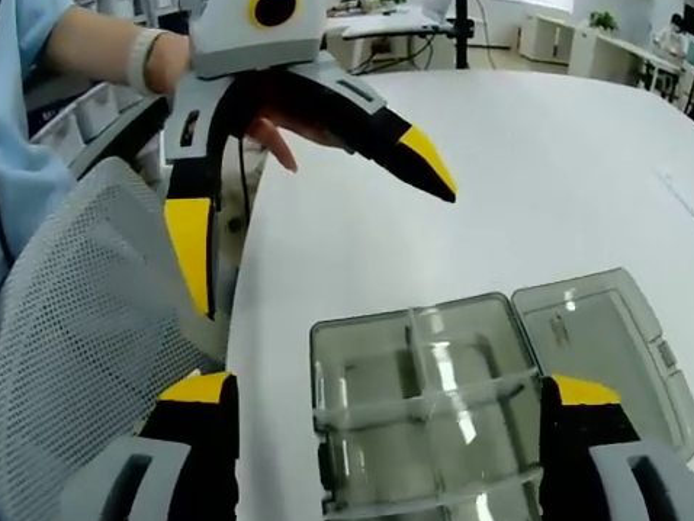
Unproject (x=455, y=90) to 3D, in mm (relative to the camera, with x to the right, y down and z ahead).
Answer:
(195, -320, 487)

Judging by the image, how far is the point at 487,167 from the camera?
31.3 centimetres

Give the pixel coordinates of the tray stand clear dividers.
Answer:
(426,396)

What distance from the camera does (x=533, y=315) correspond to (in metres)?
0.162

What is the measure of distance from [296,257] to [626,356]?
271 millimetres

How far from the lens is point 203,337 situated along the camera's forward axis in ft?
0.762

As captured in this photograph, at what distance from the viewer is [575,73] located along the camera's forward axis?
2321 millimetres

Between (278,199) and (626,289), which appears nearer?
(626,289)

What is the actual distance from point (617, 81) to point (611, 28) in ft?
2.497

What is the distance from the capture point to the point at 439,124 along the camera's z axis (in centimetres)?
39.7

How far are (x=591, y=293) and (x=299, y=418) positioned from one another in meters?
0.215

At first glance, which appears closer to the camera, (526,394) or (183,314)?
(526,394)

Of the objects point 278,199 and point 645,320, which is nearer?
point 645,320

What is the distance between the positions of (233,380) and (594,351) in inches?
7.80

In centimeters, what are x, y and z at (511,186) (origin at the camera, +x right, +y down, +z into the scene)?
(17.5, -7.9, 28.7)

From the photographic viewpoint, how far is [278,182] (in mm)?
356

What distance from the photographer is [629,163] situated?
0.286 m

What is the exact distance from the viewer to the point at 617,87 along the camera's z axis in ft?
1.688
